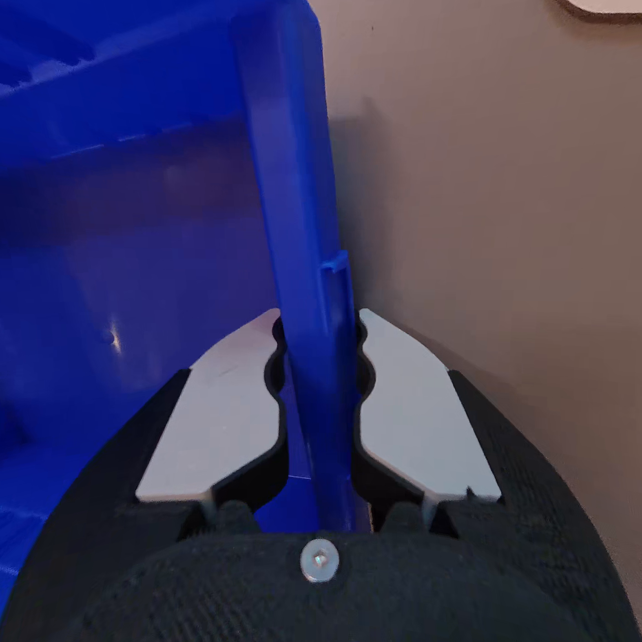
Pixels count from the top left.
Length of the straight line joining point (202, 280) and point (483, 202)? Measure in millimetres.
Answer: 126 millimetres
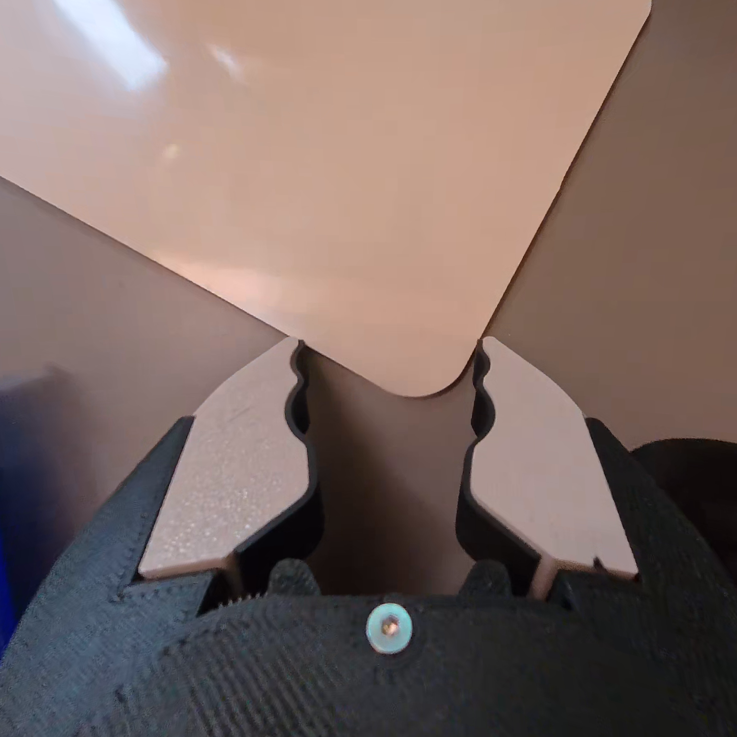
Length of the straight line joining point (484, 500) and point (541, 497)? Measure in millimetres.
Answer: 11 millimetres
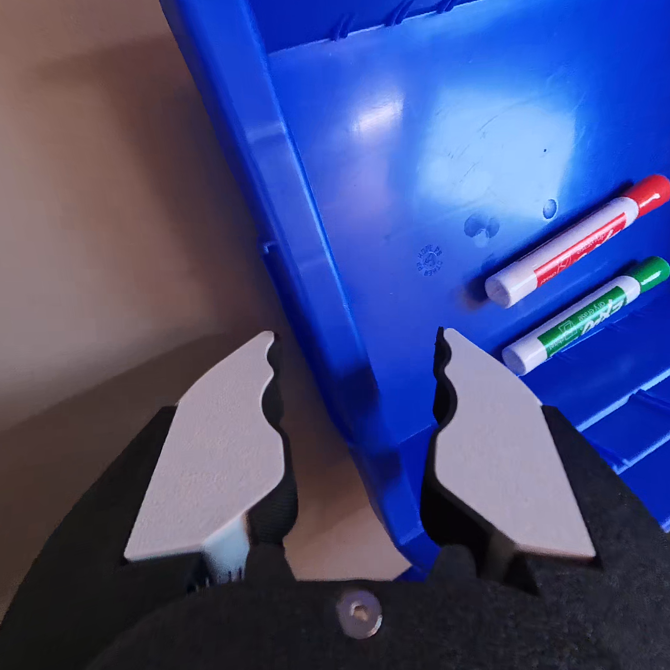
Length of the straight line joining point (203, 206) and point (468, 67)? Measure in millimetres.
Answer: 124 millimetres
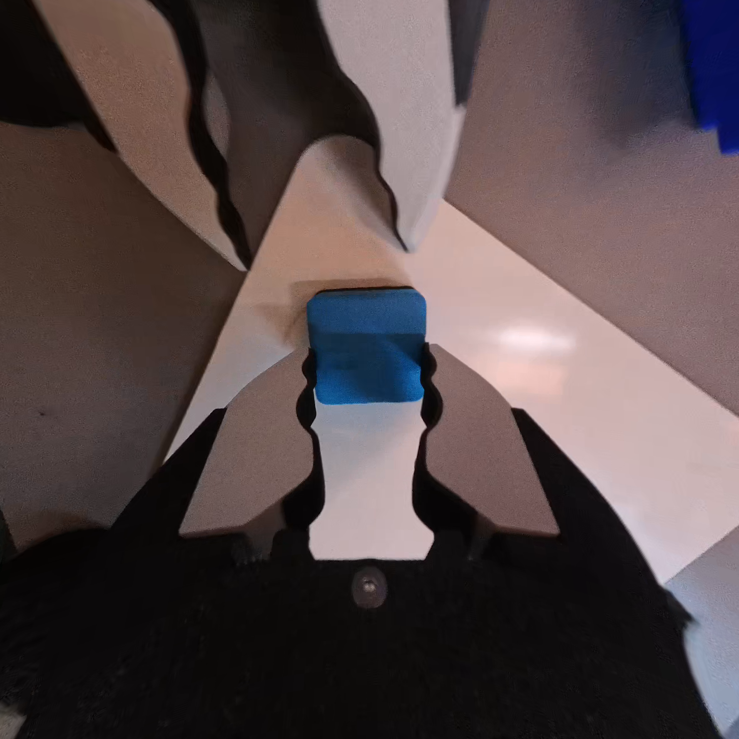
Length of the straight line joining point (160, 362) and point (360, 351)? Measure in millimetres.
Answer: 106 millimetres
